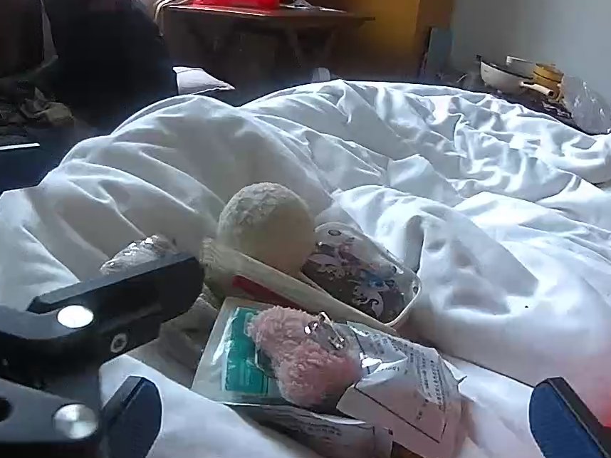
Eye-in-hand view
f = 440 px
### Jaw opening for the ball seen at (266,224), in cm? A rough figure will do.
Maybe 7 cm.

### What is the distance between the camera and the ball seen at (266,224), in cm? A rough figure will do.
The camera is 28 cm from the ball seen at (266,224).

